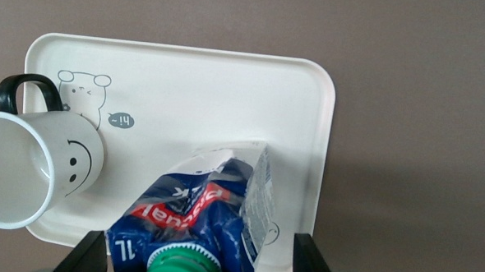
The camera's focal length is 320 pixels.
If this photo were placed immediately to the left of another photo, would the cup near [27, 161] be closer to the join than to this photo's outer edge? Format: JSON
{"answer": "no"}
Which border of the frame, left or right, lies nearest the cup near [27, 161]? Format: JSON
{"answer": "left"}
